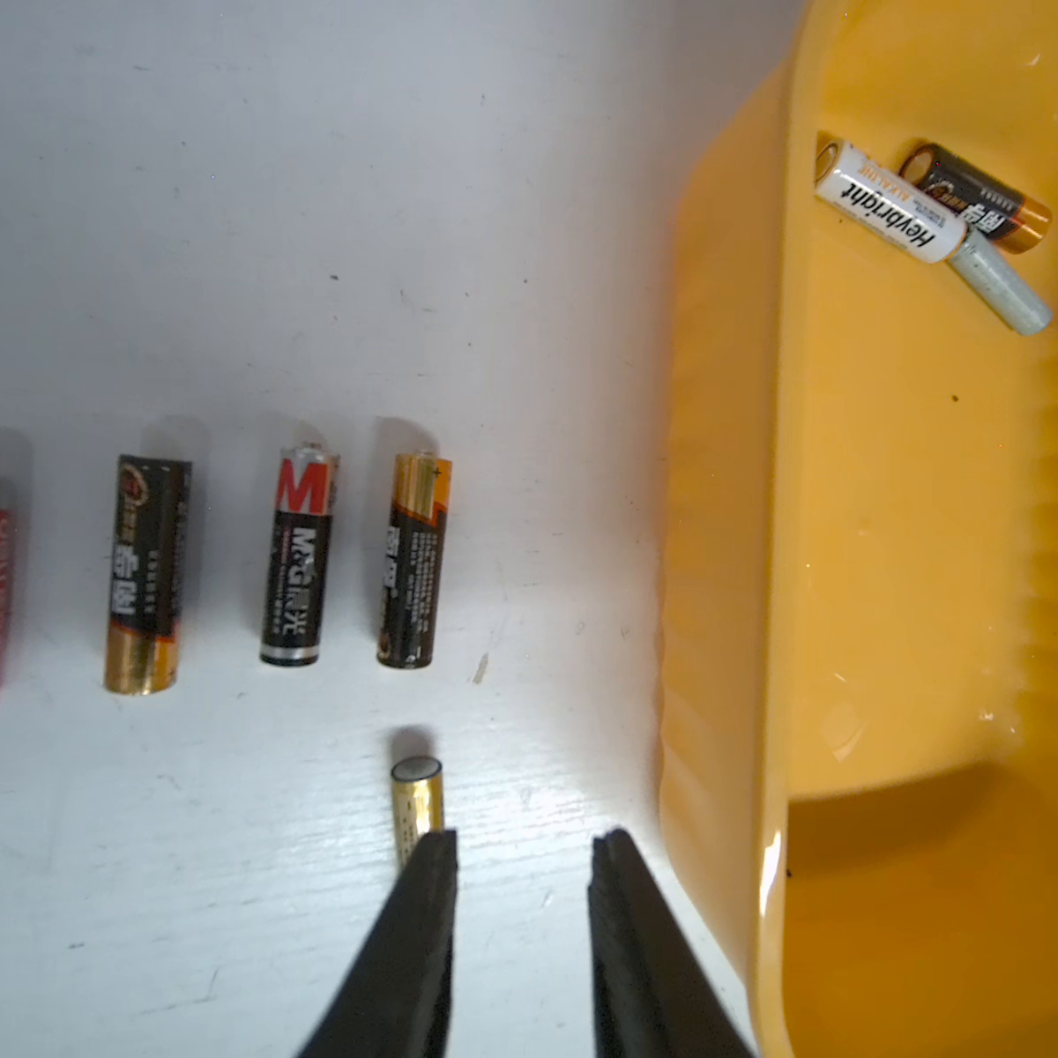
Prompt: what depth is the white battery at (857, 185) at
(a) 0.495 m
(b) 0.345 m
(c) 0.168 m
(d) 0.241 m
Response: c

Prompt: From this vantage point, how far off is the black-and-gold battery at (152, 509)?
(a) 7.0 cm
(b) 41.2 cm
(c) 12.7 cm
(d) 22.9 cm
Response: c

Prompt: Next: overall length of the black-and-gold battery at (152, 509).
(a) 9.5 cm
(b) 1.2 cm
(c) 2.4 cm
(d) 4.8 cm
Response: d

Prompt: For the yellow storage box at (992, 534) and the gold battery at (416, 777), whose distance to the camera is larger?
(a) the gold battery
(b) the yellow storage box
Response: b

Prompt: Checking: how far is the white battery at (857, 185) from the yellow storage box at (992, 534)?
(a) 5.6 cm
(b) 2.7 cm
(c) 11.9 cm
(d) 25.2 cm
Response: c

